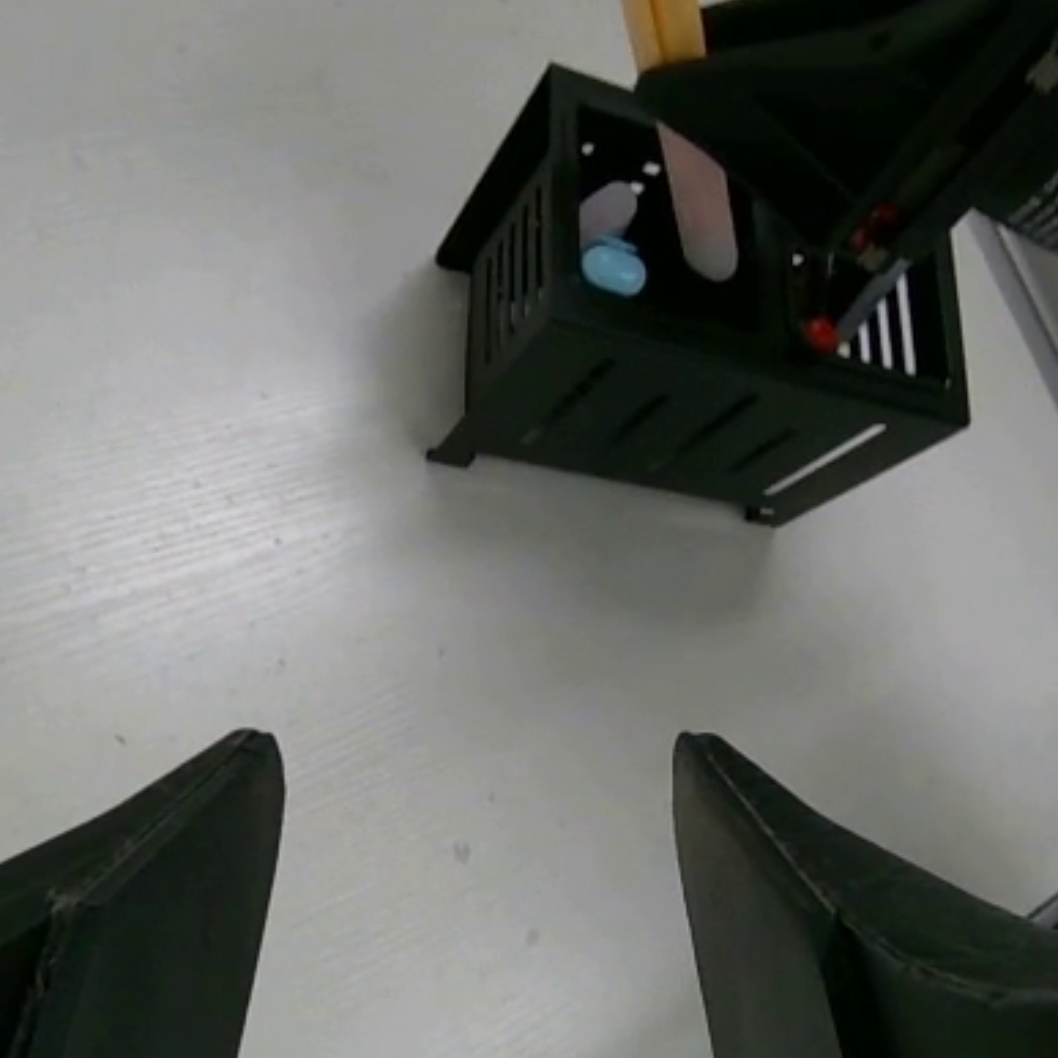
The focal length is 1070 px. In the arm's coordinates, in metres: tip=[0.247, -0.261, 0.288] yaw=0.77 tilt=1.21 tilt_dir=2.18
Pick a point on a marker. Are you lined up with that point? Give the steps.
Marker: at (695, 198)
Going straight down, the gripper lands at: (209, 880)
Error right in the image ~ 0.124 m
Error up in the image ~ 0.221 m
Image right, in the arm's axes = (cos(yaw), sin(yaw)) = (cos(0.77), sin(0.77)) = (0.718, 0.696)
Image up, in the arm's axes = (-sin(yaw), cos(yaw)) = (-0.696, 0.718)
Move = error right * image right + error up * image up = 0.124 * (0.718, 0.696) + 0.221 * (-0.696, 0.718) = (-0.065, 0.245) m
Goal = tip + move = (0.247, -0.261) + (-0.065, 0.245) = (0.182, -0.016) m
Length of the move = sqrt((-0.065)**2 + 0.245**2) = 0.253 m
Lined up (within 0.02 m)? 0.253 >= 0.02, so no
